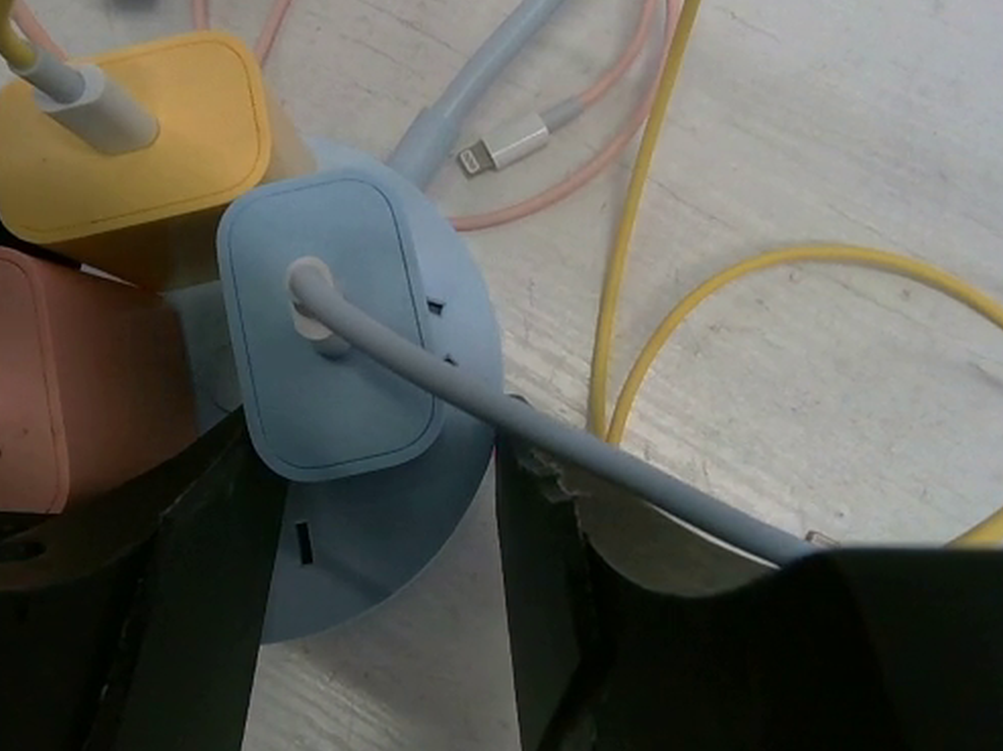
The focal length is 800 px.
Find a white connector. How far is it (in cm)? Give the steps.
Location: (526, 134)
Edge pixels: (459, 166), (547, 126)
Size in pixels = sqrt((547 - 459)^2 + (166 - 126)^2) = 97 px
Real size: about 2.3 cm
Distance = focal length * real size / size in pixels = 800 * 2.3 / 97 = 19.0 cm
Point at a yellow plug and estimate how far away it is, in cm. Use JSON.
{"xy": [137, 212], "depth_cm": 11.2}
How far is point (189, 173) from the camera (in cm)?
11.2
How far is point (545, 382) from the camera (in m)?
0.176
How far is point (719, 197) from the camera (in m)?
0.179
